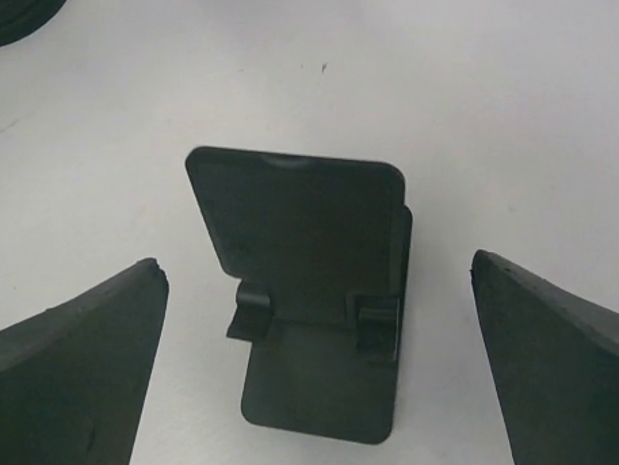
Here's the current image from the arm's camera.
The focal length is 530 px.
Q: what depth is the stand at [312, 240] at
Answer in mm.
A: Depth: 183 mm.
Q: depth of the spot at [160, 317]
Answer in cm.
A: The camera is 15.0 cm from the spot at [160, 317].
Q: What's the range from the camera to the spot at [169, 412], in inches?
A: Around 10.2 in.
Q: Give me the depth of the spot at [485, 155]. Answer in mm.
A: Maybe 275 mm.
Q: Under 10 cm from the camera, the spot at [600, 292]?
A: no
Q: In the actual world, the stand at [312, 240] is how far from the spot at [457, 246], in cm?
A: I get 10.7 cm.
